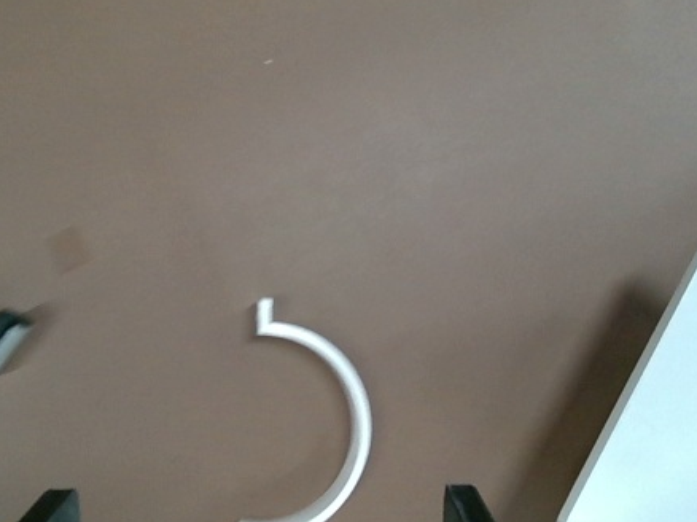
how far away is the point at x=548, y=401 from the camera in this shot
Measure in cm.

52.6 cm.

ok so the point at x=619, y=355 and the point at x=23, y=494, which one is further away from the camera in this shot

The point at x=619, y=355.

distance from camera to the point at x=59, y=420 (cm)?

42.9 cm.

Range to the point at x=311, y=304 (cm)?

48.5 cm.

